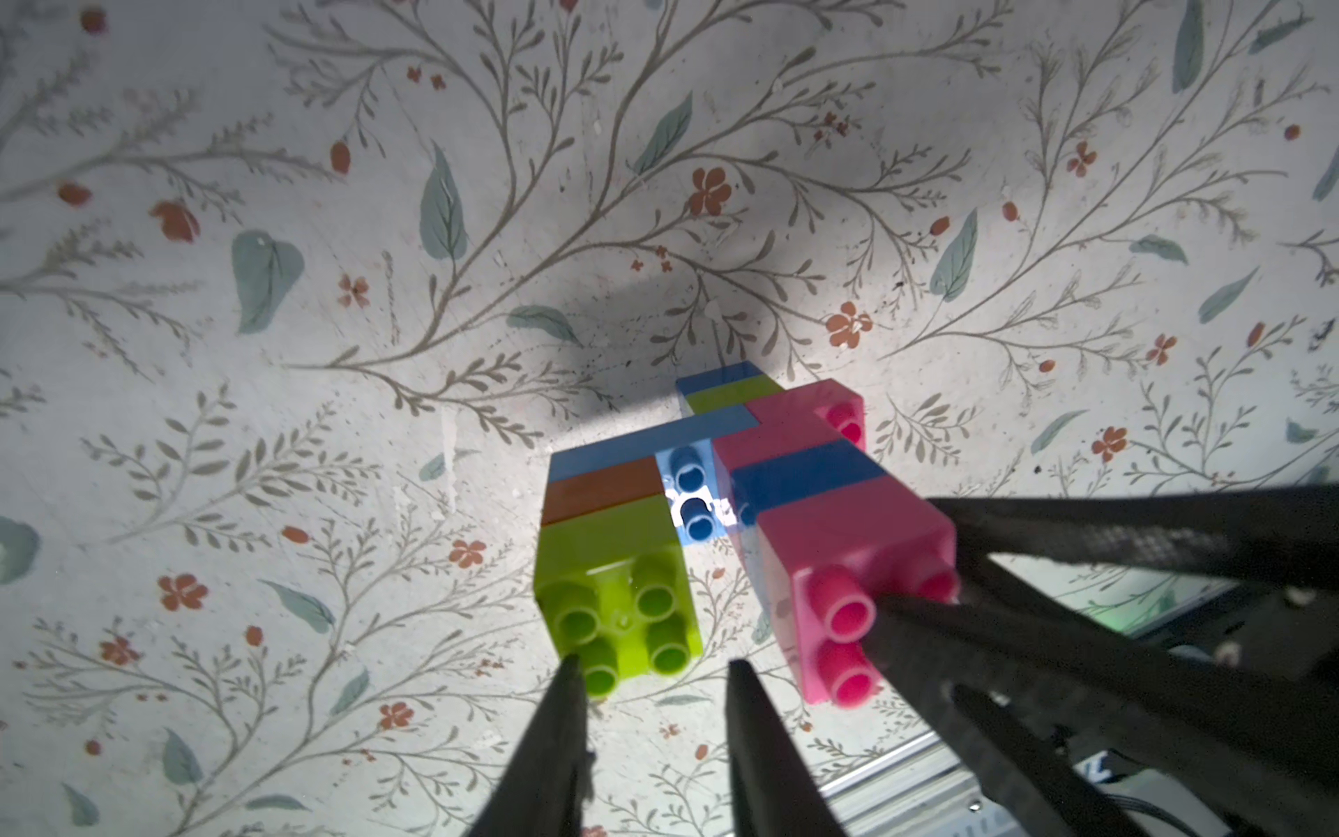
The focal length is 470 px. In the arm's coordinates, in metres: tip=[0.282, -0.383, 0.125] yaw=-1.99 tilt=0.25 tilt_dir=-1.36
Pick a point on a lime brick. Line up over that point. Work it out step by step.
Lime brick: at (611, 573)
Where the gripper would land: (663, 655)
Gap right in the image ≈ -0.010 m
Gap up in the image ≈ 0.020 m
Image right, in the arm's axes = (cos(yaw), sin(yaw)) = (cos(-1.99), sin(-1.99)) = (-0.407, -0.913)
Image up, in the arm's axes = (-sin(yaw), cos(yaw)) = (0.913, -0.407)
Move = gap right * image right + gap up * image up = -0.010 * (-0.407, -0.913) + 0.020 * (0.913, -0.407) = (0.022, 0.001) m
Goal = tip + move = (0.282, -0.383) + (0.022, 0.001) = (0.304, -0.382) m
Distance to move = sqrt(0.022^2 + 0.001^2) = 0.022 m
Lined up to begin with (within 0.02 m)? 0.022 >= 0.02, so no
